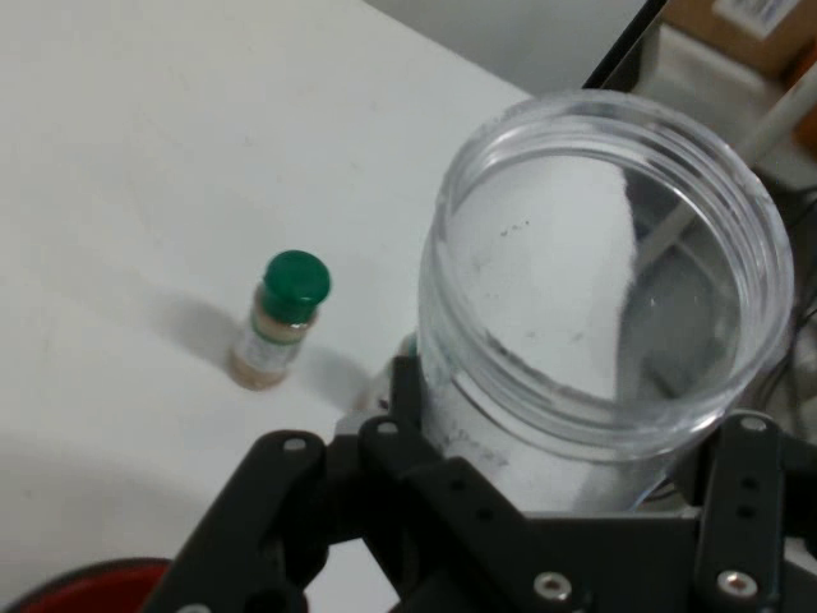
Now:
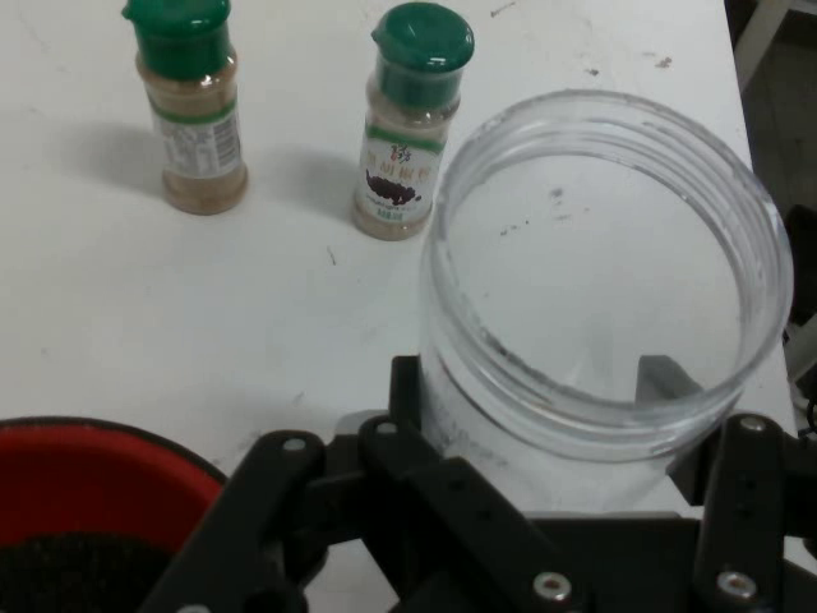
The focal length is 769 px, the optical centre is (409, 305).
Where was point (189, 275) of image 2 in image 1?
[235, 437]
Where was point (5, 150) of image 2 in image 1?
[114, 304]
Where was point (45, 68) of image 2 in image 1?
[149, 239]
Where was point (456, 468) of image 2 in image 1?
on the gripper
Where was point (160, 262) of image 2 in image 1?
[216, 422]
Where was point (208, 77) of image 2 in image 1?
[301, 324]
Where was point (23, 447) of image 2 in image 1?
[154, 577]
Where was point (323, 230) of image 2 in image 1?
[332, 419]
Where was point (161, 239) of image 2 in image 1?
[219, 403]
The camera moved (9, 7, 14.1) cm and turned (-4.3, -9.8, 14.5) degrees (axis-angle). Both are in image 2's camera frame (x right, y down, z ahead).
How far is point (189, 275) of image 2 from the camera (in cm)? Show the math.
In image 1: (235, 437)
Lens distortion: small
With the camera's turn undone = (235, 437) rotated by (4.3, 9.8, -14.5) degrees = (399, 398)
Disparity in x = 399 - 189 = 210 px
Pixels from centre = 399 - 409 = -10 px
Depth = (focal length * move right - pixels from centre * move ahead) / disparity = (769 * 9 - (-10) * 14.1) / 210 = (6921 - (-141)) / 210 = 7062 / 210 = 33.6 cm
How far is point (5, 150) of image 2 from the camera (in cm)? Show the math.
In image 1: (114, 304)
Lens distortion: small
With the camera's turn undone = (114, 304) rotated by (4.3, 9.8, -14.5) degrees = (257, 302)
Disparity in x = 257 - 5 = 252 px
Pixels from centre = 257 - 409 = -152 px
Depth = (focal length * move right - pixels from centre * move ahead) / disparity = (769 * 9 - (-152) * 14.1) / 252 = (6921 - (-2143.2)) / 252 = 9064.2 / 252 = 36.0 cm
